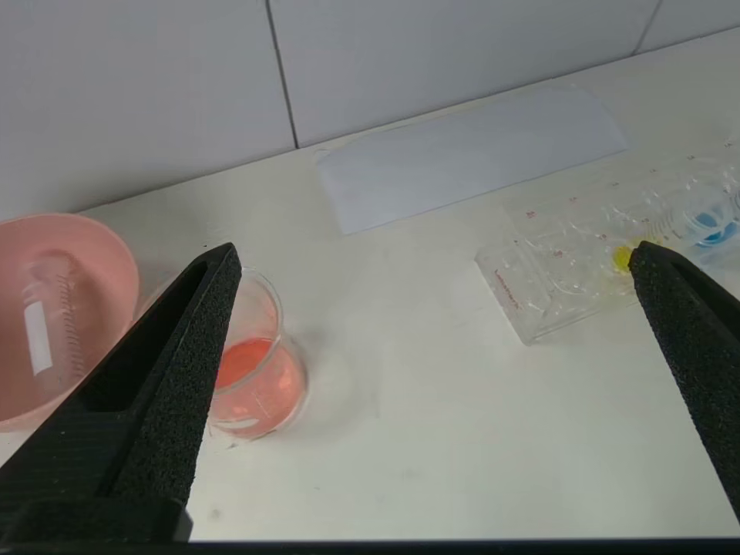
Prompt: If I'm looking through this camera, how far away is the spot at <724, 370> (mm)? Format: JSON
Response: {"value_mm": 82}

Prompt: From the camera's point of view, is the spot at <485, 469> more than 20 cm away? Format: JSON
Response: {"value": true}

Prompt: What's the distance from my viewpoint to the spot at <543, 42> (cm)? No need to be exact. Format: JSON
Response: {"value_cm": 49}

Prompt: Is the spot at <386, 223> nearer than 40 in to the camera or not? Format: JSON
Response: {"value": true}

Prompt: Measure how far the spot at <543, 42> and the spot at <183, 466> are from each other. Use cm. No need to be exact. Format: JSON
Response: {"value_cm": 52}

